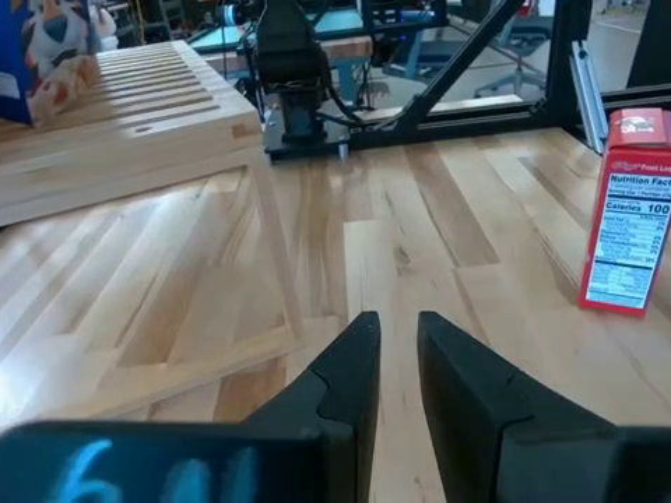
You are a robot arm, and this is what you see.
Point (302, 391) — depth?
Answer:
Roughly 6.6 cm from the viewpoint.
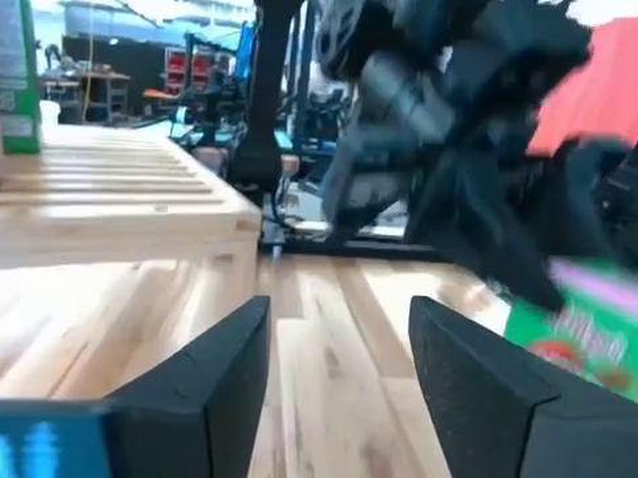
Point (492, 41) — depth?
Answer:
Roughly 21.1 cm from the viewpoint.
